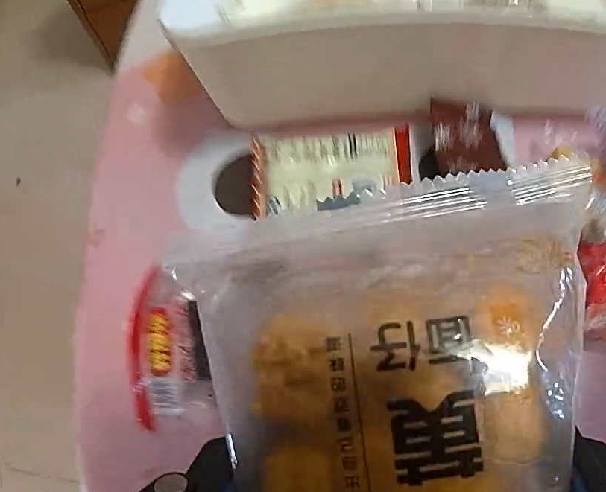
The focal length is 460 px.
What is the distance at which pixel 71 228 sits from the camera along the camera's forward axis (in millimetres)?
1063

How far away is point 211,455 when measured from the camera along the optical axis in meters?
0.09

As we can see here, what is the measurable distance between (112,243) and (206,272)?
0.18 m

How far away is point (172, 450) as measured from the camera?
210 millimetres

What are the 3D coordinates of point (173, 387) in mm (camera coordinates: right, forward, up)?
(-68, 220, -70)

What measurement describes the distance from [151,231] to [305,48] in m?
0.13

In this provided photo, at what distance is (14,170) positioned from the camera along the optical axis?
3.861 feet

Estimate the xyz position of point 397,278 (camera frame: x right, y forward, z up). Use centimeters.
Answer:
(1.8, 8.5, -0.6)

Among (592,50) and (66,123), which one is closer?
(592,50)

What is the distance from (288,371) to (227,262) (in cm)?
2.6

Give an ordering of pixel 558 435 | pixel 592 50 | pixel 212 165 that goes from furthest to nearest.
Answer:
1. pixel 212 165
2. pixel 592 50
3. pixel 558 435

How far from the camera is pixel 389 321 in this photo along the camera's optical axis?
0.271ft

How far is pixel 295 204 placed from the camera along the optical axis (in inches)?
8.97

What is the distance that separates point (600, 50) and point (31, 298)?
3.983 ft

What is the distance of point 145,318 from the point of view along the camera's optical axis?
0.741ft

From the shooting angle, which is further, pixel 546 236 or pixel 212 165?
pixel 212 165

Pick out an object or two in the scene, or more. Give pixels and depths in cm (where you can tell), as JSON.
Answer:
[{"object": "clear cake bag", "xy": [395, 403]}, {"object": "barcode packet", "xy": [330, 163], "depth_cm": 23.2}, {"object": "brown snowflake packet", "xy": [463, 134], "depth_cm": 22.6}]

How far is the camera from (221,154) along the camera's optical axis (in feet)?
0.86
